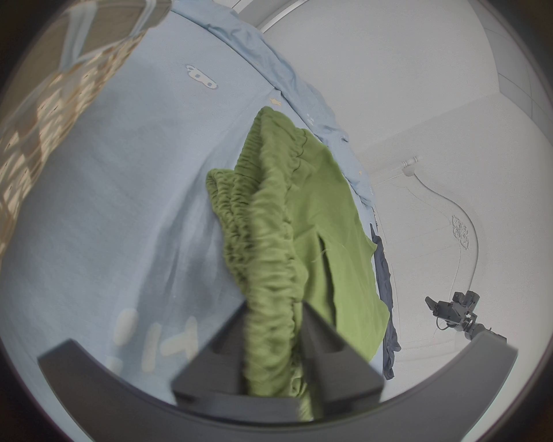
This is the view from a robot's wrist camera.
From the camera's viewpoint, the farther of the spot at pixel (386, 300) and the spot at pixel (308, 118) is the spot at pixel (386, 300).
The depth of the spot at pixel (365, 127) is 125cm.
Taking depth into account, the spot at pixel (386, 300) and the spot at pixel (308, 118) are 85cm apart.
Measured in 3D, the distance from the spot at pixel (189, 183) to the spot at pixel (365, 127) is 179cm.
The estimated distance from the spot at pixel (208, 169) to the spot at pixel (181, 185) is 3cm.
In this image, the depth of the spot at pixel (189, 183) is roughly 9cm.
In this image, the depth of the spot at pixel (181, 185) is roughly 8cm.
